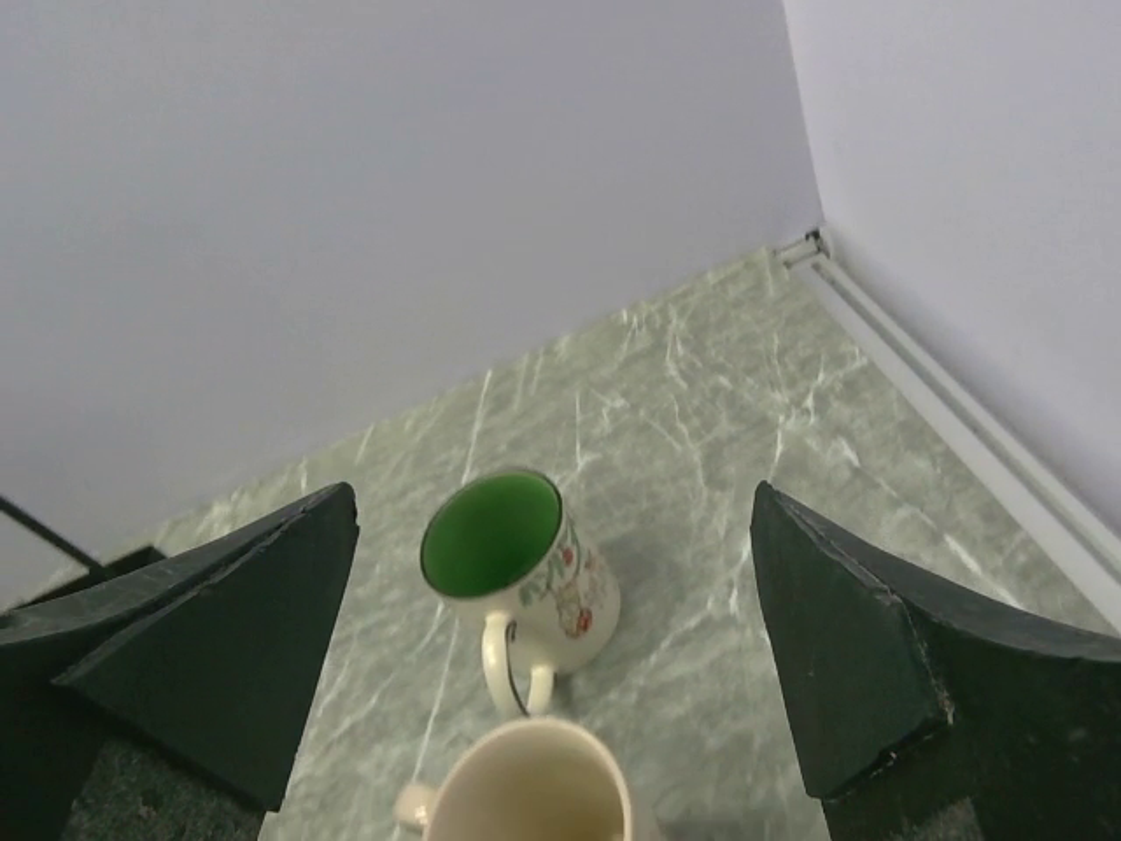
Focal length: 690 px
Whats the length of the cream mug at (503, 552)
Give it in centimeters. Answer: 14.4
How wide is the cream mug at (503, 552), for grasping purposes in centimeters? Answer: 9.1
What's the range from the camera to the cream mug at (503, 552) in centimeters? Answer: 49.6
